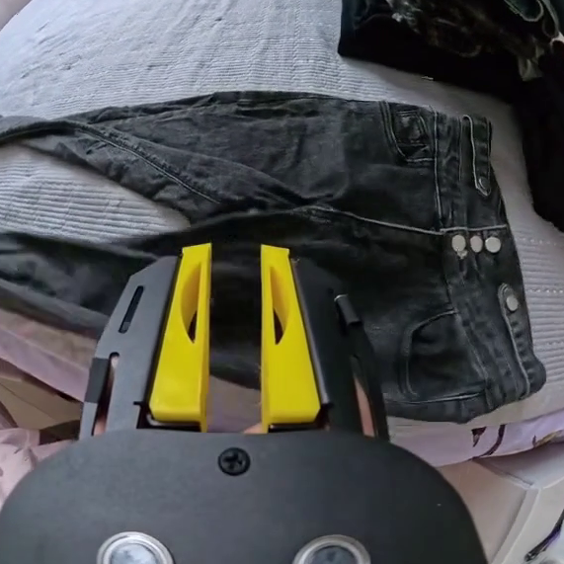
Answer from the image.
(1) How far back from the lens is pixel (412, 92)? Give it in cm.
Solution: 34.8 cm
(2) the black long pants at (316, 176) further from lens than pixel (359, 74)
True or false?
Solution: false
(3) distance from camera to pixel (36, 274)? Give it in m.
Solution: 0.280 m
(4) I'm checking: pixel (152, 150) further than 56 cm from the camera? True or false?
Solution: false
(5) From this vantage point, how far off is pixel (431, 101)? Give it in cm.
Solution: 34.4 cm
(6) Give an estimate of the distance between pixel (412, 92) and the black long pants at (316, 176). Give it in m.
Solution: 0.251 m
